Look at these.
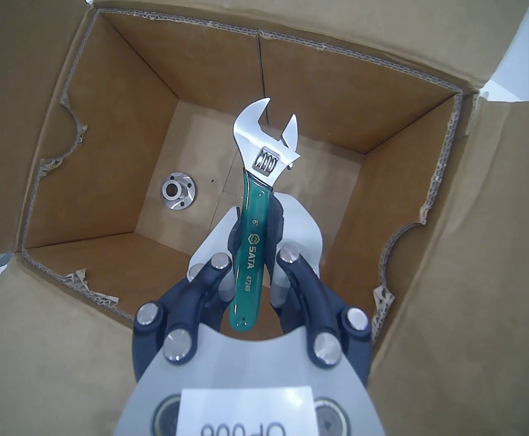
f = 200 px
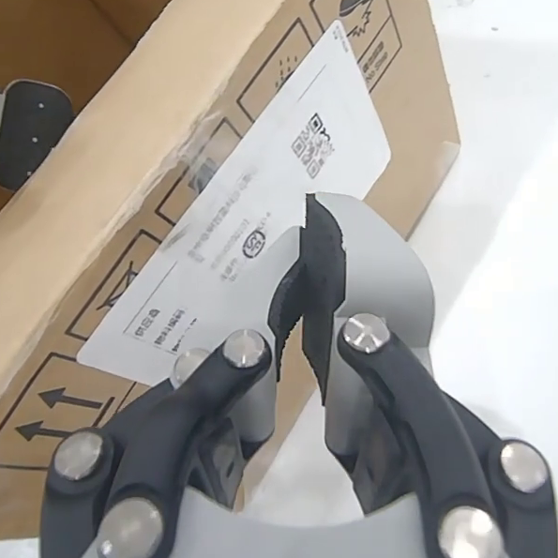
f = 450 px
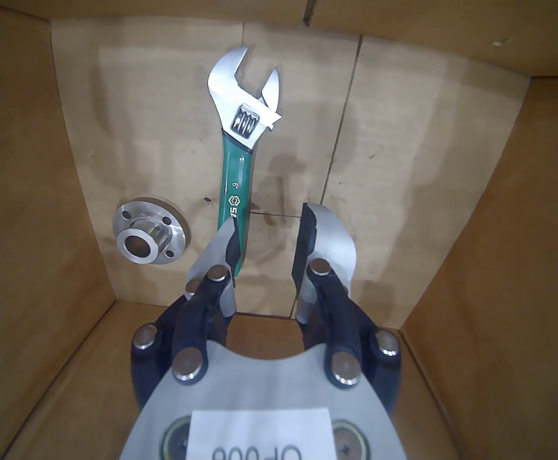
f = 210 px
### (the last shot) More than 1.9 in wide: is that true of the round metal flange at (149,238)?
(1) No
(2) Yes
(2) Yes

